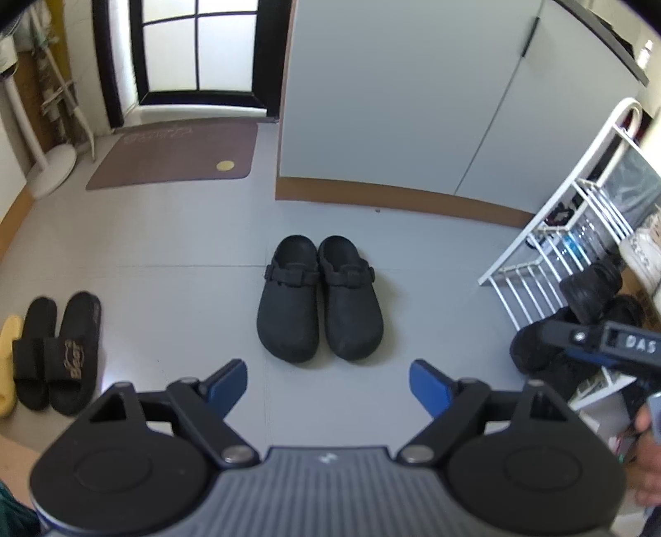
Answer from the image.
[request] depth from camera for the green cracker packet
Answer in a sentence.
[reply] I don't see the green cracker packet anywhere in the frame.
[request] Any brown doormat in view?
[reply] Yes
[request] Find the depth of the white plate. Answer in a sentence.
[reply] I can't spot any white plate.
